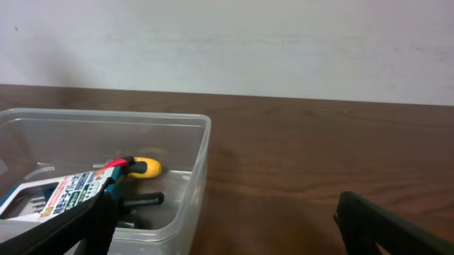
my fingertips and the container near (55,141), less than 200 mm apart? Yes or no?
no
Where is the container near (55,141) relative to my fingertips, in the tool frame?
264 mm left, 97 mm down, 239 mm forward
